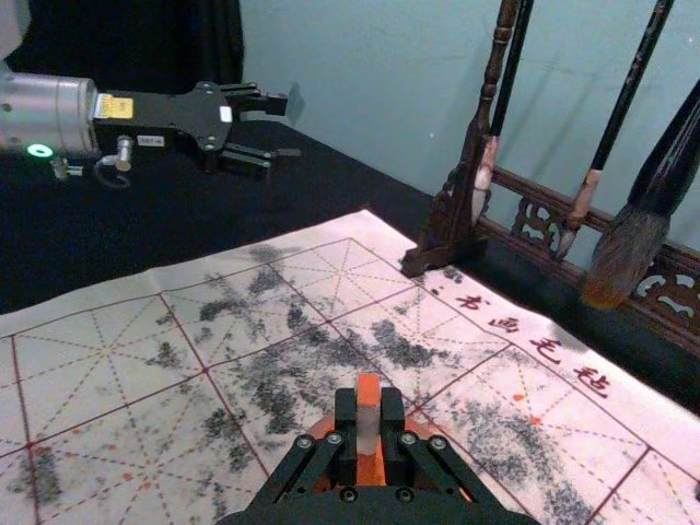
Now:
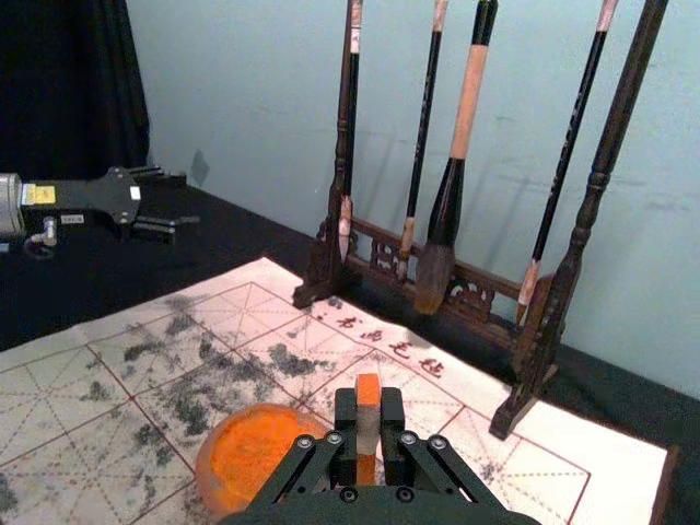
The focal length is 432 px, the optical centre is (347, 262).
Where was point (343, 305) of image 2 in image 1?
[464, 279]
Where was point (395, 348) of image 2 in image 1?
[539, 346]
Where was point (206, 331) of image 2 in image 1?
[296, 294]
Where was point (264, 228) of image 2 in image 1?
[363, 175]
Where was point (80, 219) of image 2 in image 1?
[159, 141]
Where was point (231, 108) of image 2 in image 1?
[337, 31]
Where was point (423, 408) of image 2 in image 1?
[590, 442]
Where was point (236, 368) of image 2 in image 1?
[332, 346]
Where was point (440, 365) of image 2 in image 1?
[604, 380]
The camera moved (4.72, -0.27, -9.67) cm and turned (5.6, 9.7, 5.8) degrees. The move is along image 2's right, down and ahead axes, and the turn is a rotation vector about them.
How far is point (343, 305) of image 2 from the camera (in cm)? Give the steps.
In image 1: (464, 279)
Lens distortion: small
With the camera's turn undone = (464, 279) rotated by (-5.6, -9.7, -5.8) degrees = (392, 312)
Shift in x = 392 - 343 = 49 px
Pixels from centre = 392 - 347 = 45 px
Depth = (focal length * move right - pixels from centre * move ahead) / shift = (432 * 4.72 - 45 * (-9.67)) / 49 = (2039.04 - (-435.15)) / 49 = 2474.19 / 49 = 50.5 cm
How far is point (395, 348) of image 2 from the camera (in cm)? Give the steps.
In image 1: (539, 346)
Lens distortion: small
With the camera's turn undone = (539, 346) rotated by (-5.6, -9.7, -5.8) degrees = (469, 369)
Shift in x = 469 - 395 = 74 px
Pixels from centre = 469 - 347 = 122 px
Depth = (focal length * move right - pixels from centre * move ahead) / shift = (432 * 4.72 - 122 * (-9.67)) / 74 = (2039.04 - (-1179.74)) / 74 = 3218.78 / 74 = 43.5 cm
